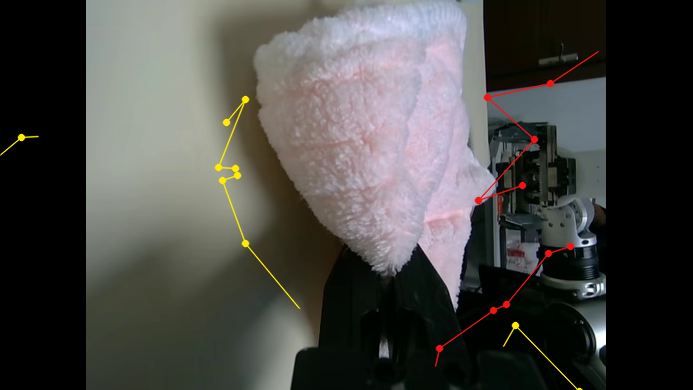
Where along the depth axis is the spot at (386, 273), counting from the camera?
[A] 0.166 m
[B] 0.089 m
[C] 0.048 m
[B]
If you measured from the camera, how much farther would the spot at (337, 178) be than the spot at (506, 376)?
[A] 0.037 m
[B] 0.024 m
[B]
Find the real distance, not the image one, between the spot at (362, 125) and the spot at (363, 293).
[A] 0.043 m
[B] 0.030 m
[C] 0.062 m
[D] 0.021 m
[A]
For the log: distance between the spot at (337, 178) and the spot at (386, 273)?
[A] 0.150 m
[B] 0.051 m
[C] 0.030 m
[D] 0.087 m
[C]
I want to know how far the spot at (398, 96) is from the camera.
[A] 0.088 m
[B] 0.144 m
[A]
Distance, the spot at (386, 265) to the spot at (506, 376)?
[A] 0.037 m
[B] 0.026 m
[A]
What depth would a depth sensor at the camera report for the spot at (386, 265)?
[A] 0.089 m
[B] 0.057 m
[A]
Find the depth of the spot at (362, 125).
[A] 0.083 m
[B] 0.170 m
[A]
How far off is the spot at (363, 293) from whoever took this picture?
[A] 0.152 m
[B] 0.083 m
[B]
